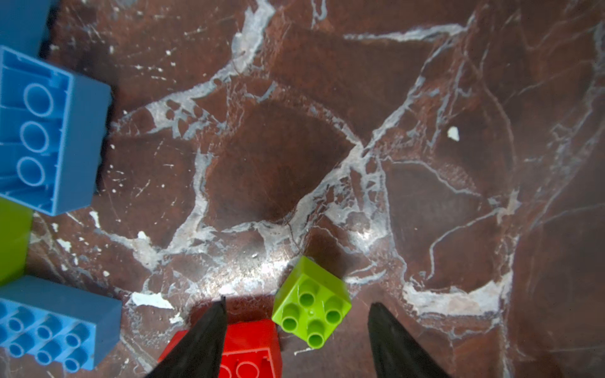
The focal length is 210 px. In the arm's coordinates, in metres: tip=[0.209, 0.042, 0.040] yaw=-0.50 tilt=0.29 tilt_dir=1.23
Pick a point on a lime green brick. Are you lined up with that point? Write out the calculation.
Lime green brick: at (312, 306)
Going straight down, the gripper lands at: (297, 288)
Gap right in the picture ≈ 0.007 m
Gap up in the picture ≈ -0.007 m
Picture right, in the arm's axes = (cos(yaw), sin(yaw)) = (cos(-0.50), sin(-0.50)) = (0.878, -0.479)
Picture up, in the arm's axes = (-sin(yaw), cos(yaw)) = (0.479, 0.878)
Move = gap right * picture right + gap up * picture up = 0.007 * (0.878, -0.479) + (-0.007) * (0.479, 0.878) = (0.003, -0.009) m
Target = tip + move = (0.209, 0.042) + (0.003, -0.009) = (0.212, 0.033) m
Distance to move = sqrt(0.003^2 + (-0.009)^2) = 0.009 m
Lined up (within 0.02 m)? 0.009 < 0.02, so yes
